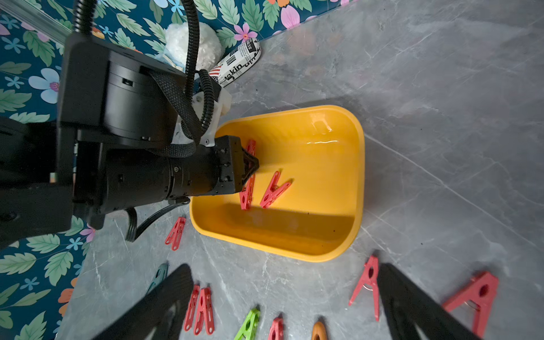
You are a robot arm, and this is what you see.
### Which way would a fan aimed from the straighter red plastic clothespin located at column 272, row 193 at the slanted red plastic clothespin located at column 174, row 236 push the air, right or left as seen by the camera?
Left.

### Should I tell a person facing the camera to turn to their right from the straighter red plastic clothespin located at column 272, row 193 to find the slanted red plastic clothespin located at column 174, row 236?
Yes.

